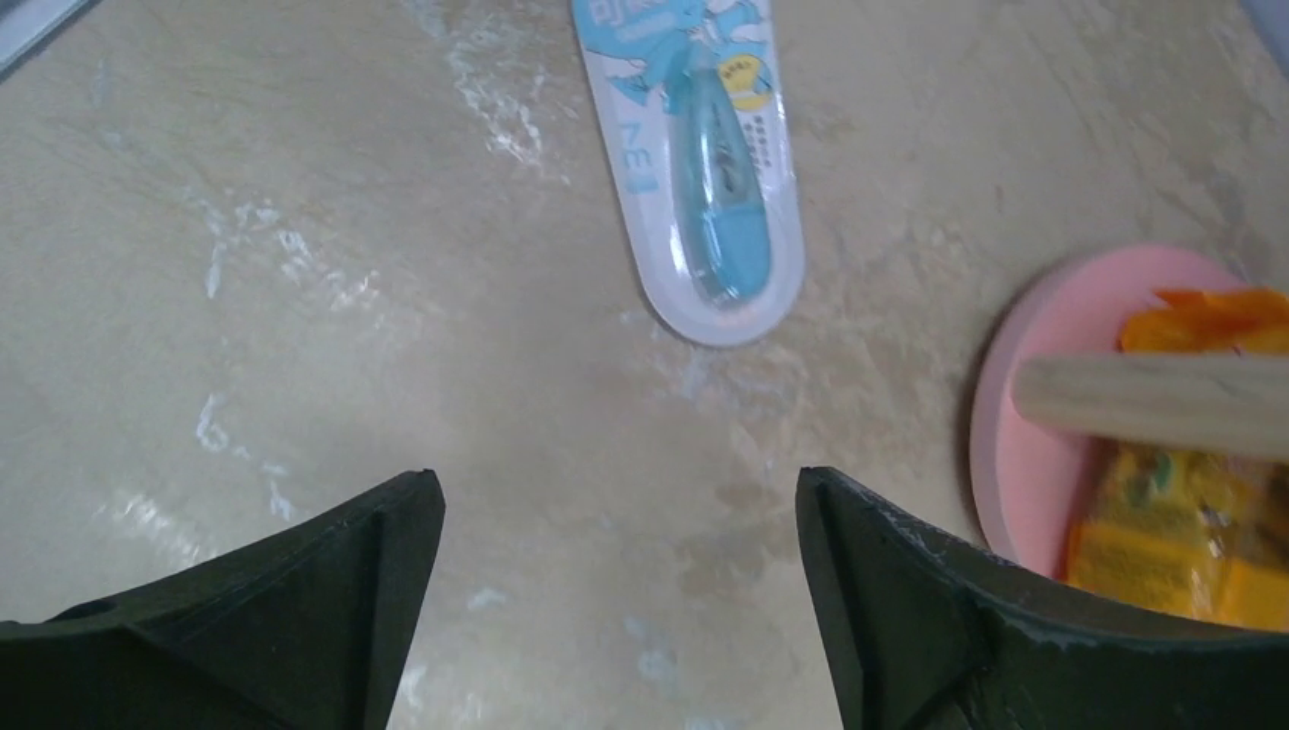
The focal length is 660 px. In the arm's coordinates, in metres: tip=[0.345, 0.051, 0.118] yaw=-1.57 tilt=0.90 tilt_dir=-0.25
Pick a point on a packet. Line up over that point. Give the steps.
Packet: at (678, 53)
Going straight down, the gripper lands at: (553, 445)
Gap right in the image ≈ 0.043 m
Gap up in the image ≈ 0.148 m
Image right, in the arm's axes = (cos(yaw), sin(yaw)) = (cos(-1.57), sin(-1.57)) = (0.001, -1.000)
Image up, in the arm's axes = (-sin(yaw), cos(yaw)) = (1.000, 0.001)
Move = gap right × image right + gap up × image up = 0.043 × (0.001, -1.000) + 0.148 × (1.000, 0.001) = (0.148, -0.043) m
New position = tip + move = (0.345, 0.051) + (0.148, -0.043) = (0.493, 0.008) m
Length of the move = √(0.148² + (-0.043)²) = 0.154 m
Already lined up (within 0.02 m)? 0.154 ≥ 0.02, so no
